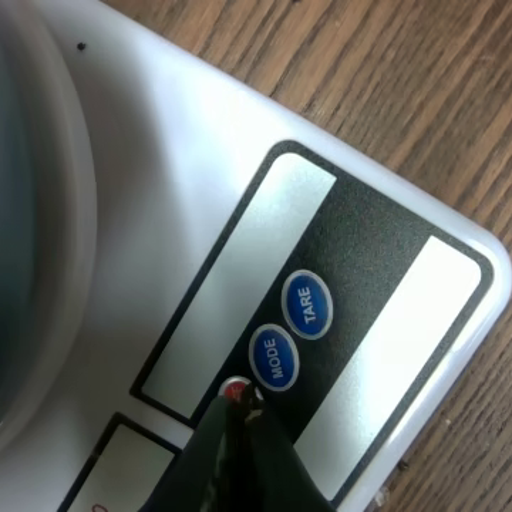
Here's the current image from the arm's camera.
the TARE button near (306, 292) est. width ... 11 mm
